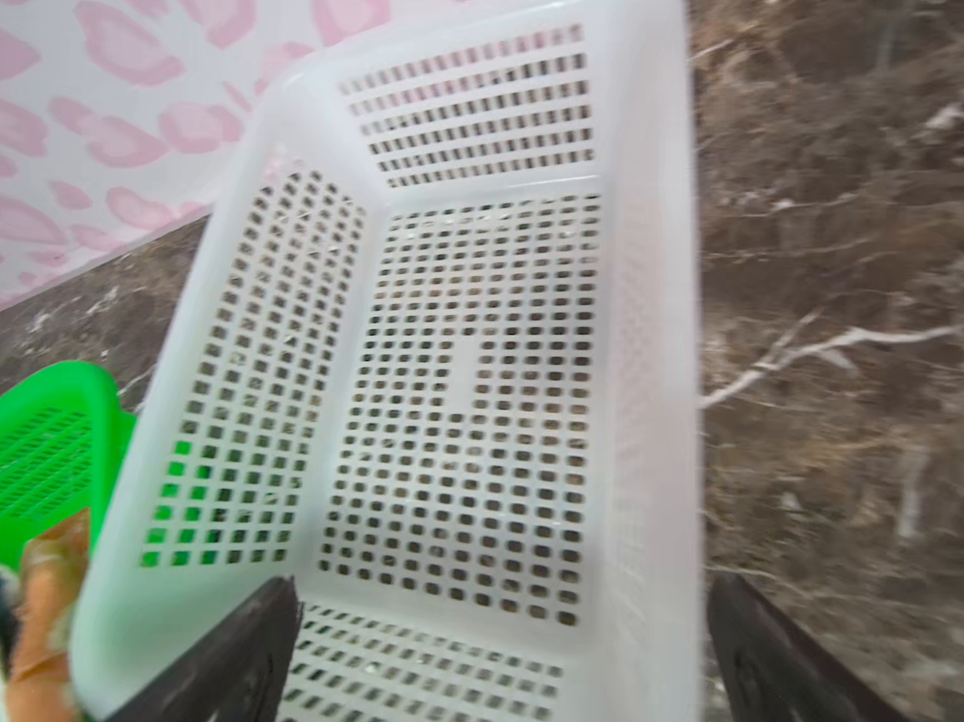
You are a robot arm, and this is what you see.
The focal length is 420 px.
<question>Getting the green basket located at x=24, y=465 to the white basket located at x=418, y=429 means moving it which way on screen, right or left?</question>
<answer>right</answer>
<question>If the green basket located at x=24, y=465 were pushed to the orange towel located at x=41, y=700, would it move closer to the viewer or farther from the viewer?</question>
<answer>closer</answer>
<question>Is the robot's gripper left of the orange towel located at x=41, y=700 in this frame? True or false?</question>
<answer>false</answer>
